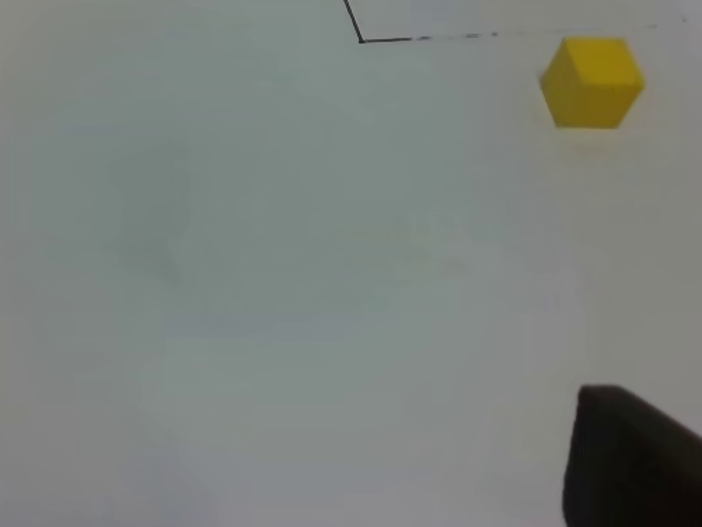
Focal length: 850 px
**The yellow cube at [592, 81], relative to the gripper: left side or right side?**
right

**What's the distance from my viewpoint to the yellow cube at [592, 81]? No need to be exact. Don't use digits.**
fifty centimetres

